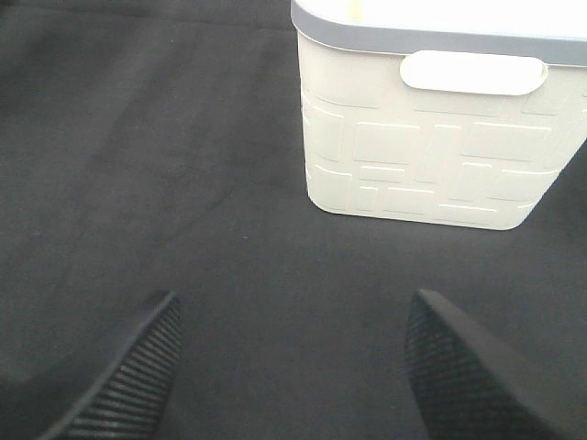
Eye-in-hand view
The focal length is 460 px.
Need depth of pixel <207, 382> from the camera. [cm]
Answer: 35.7 cm
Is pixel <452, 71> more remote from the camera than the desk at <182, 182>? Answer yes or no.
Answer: no
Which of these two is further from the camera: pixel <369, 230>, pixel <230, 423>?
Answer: pixel <369, 230>
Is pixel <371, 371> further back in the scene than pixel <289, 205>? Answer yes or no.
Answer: no
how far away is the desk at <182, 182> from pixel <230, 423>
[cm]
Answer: 24.9 cm
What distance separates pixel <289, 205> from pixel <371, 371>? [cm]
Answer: 18.1 cm
